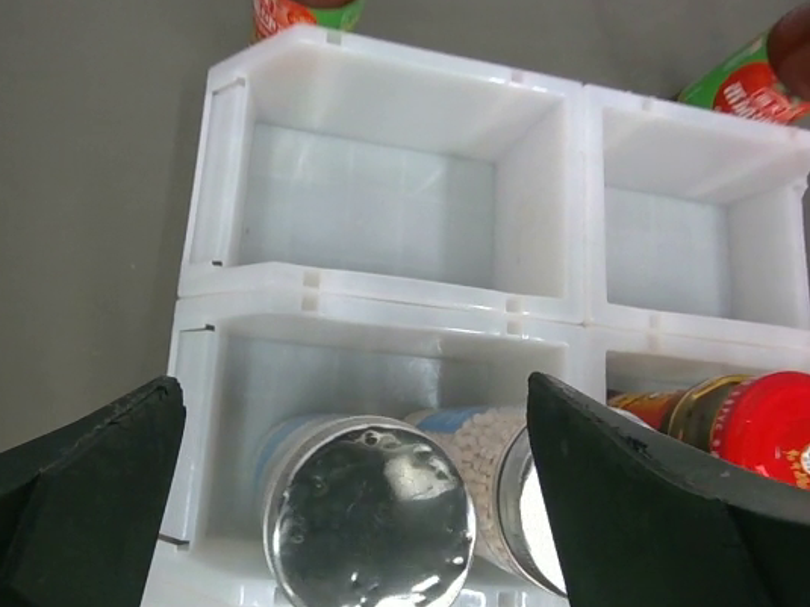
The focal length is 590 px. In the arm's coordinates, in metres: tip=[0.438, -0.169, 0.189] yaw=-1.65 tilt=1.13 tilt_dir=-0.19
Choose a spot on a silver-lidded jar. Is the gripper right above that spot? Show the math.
Silver-lidded jar: pixel (365, 506)
Going straight down, the gripper lands at: (288, 425)
Gap right in the picture ≈ 0.007 m
Gap up in the picture ≈ -0.030 m
Picture right, in the arm's axes = (cos(yaw), sin(yaw)) = (cos(-1.65), sin(-1.65)) = (-0.079, -0.997)
Picture up, in the arm's axes = (-sin(yaw), cos(yaw)) = (0.997, -0.079)
Move = gap right × picture right + gap up × picture up = 0.007 × (-0.079, -0.997) + (-0.030) × (0.997, -0.079) = (-0.030, -0.005) m
New position = tip + move = (0.438, -0.169) + (-0.030, -0.005) = (0.408, -0.174) m
Length of the move = √((-0.030)² + (-0.005)²) = 0.030 m
Lined up (within 0.02 m)? 0.030 ≥ 0.02, so no
